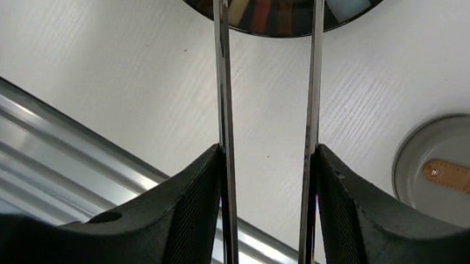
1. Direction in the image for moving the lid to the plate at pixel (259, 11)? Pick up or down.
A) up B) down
A) up
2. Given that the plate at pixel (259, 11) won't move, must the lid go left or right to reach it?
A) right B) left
B) left
